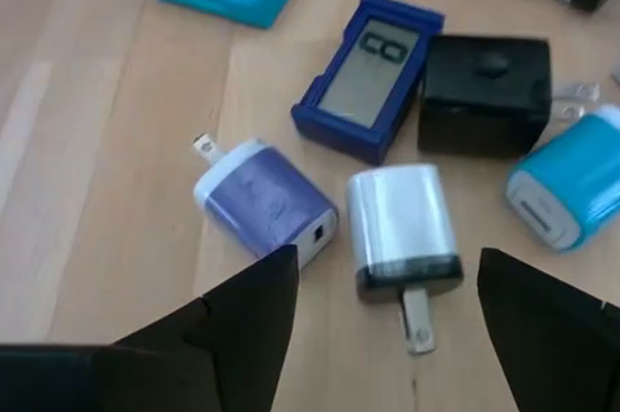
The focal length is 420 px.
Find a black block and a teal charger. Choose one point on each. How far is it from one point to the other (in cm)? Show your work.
Black block: at (487, 76), depth ≈ 13.1 cm
Teal charger: at (585, 179), depth ≈ 11.8 cm
Gap in the image plane ≈ 4.0 cm
Depth gap = 13.1 - 11.8 = 1.3 cm
Distance = √(gap in the image plane² + depth gap²) = √(4.0² + 1.3²) = 4.2 cm
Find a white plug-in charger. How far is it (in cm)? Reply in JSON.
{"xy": [405, 231], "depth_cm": 11.5}
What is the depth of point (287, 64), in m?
0.176
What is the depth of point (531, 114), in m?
0.127
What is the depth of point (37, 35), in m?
0.195
